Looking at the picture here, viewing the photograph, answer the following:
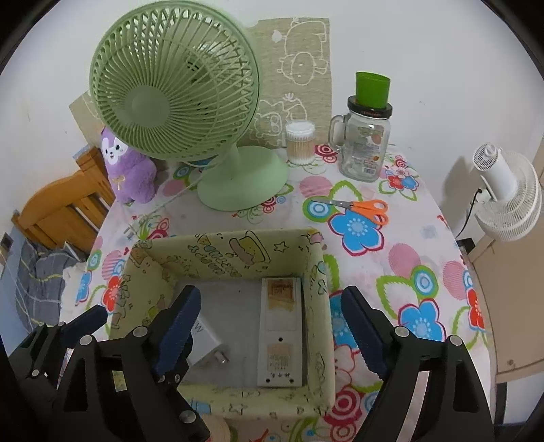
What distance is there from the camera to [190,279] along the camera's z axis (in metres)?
0.256

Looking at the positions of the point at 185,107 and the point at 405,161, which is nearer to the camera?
the point at 185,107

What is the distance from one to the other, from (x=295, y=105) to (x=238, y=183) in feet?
0.670

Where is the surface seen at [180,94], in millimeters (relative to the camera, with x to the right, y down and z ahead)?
(-82, -126, 148)

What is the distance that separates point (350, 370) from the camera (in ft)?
0.602

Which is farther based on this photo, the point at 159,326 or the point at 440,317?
the point at 440,317

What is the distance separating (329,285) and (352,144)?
22.0 cm

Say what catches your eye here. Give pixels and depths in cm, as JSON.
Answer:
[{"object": "fabric box", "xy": [316, 272], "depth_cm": 16.1}, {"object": "scissors", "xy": [360, 208], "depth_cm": 31.0}, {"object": "long flat white strip", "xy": [280, 329], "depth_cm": 19.8}]

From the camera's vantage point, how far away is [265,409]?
104mm

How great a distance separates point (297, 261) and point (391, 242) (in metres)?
0.156

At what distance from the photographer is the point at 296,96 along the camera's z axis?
13.74 inches

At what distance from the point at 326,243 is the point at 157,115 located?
0.858 feet

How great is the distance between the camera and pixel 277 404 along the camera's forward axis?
115mm

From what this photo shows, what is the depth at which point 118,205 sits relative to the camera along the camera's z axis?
16.44 inches

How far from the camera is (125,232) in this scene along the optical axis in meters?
0.358

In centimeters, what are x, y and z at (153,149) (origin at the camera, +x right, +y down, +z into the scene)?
(-14.2, -10.2, 21.1)

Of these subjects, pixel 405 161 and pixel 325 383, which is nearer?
pixel 325 383

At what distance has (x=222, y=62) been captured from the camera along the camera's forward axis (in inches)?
5.22
